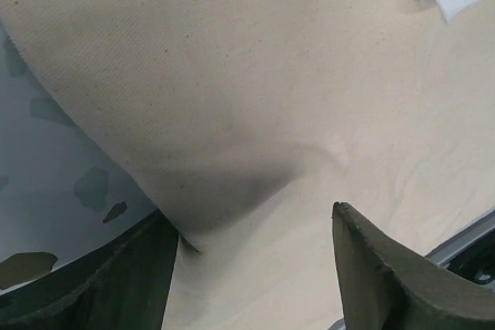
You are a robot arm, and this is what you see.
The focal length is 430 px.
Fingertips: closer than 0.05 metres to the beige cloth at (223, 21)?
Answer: No
